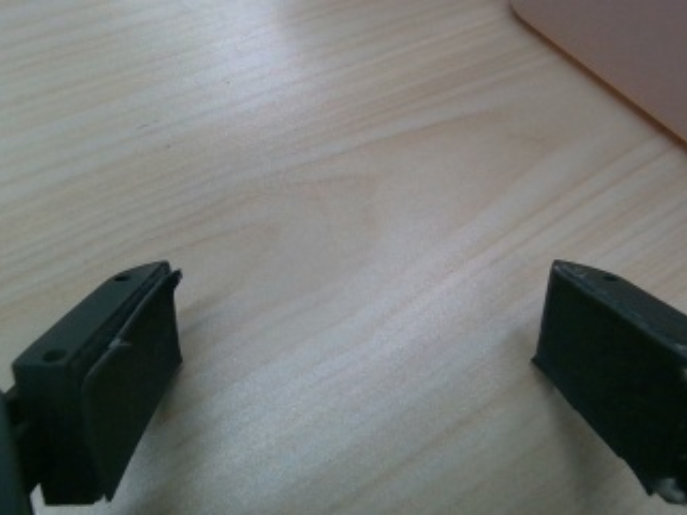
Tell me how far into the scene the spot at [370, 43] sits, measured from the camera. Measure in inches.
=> Approximately 6.1in
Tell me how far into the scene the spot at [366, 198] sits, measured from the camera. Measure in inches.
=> Approximately 4.9in
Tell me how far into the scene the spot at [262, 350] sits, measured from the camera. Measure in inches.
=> Approximately 4.1in
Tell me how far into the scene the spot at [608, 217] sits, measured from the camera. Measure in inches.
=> Approximately 5.0in
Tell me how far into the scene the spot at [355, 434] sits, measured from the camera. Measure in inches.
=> Approximately 3.8in
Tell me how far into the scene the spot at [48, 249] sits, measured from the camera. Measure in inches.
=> Approximately 4.4in
